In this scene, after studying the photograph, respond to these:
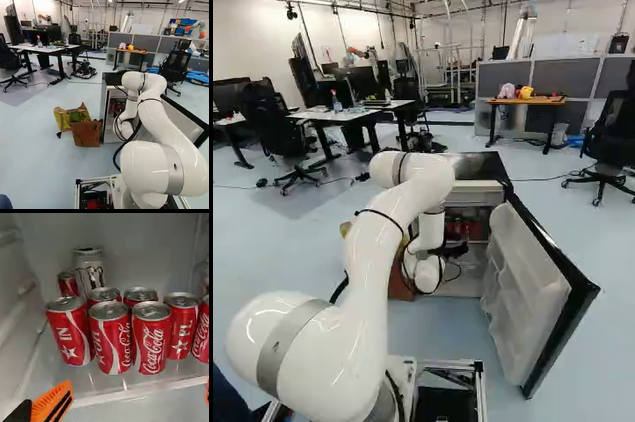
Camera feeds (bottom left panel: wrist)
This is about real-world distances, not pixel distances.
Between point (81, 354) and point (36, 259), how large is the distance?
0.778 feet

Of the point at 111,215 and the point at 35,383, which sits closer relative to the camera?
the point at 35,383

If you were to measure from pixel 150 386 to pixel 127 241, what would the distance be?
0.31m

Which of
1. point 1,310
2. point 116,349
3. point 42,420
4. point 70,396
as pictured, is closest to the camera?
point 42,420

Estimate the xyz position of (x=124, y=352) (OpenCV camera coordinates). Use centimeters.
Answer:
(2.9, 5.1, 24.3)

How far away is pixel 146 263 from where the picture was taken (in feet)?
1.37

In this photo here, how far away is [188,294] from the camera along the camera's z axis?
0.850 ft

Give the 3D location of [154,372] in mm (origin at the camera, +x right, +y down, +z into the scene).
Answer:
(78, 85, 248)

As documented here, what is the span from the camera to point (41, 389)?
31.5 centimetres

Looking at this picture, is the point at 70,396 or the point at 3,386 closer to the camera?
the point at 70,396

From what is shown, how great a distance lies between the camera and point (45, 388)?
1.090 feet

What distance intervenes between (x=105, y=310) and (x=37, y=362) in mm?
180

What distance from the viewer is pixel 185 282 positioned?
43.8 cm

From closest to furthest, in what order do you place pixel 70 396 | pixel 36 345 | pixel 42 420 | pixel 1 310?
pixel 42 420
pixel 70 396
pixel 1 310
pixel 36 345

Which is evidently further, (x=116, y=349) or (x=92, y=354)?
(x=92, y=354)

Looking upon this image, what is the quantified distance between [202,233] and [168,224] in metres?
0.08

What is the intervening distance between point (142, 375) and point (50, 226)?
1.084 ft

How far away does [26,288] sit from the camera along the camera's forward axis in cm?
36.5

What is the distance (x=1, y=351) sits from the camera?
25.2cm

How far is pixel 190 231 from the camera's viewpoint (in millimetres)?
389

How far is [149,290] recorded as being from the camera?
0.939 feet

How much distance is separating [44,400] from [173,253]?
40.6 centimetres

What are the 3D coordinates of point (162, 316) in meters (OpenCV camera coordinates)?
(0.074, -0.002, 0.210)
